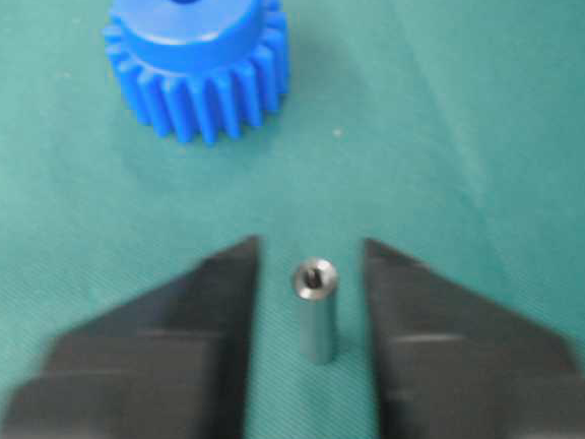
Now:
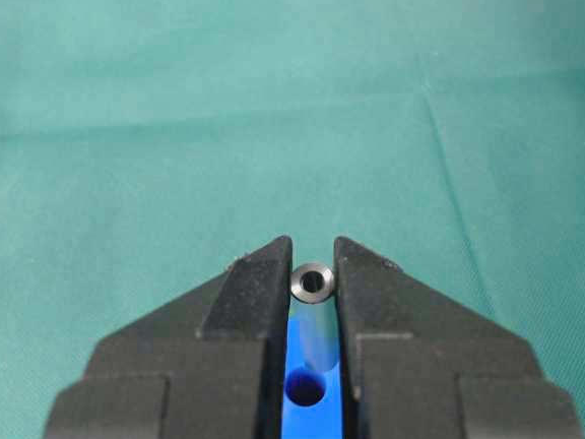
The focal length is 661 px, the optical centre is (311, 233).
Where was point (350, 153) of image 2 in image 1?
out of view
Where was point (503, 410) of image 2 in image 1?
on the gripper
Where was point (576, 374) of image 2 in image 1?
[464, 21]
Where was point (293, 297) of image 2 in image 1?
moved
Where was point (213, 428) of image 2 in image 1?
on the gripper
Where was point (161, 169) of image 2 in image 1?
out of view
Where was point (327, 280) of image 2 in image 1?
moved
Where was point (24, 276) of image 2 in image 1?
out of view
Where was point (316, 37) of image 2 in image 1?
out of view
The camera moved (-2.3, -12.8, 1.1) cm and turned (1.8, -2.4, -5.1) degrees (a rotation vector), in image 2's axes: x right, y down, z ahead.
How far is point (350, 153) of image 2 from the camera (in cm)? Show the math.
Match in image 1: out of view, so can't triangulate
Depth by eye ≈ 31.8 cm
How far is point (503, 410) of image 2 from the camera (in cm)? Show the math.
Match in image 1: it moves with the camera, so can't triangulate
Depth by eye ≈ 7.9 cm
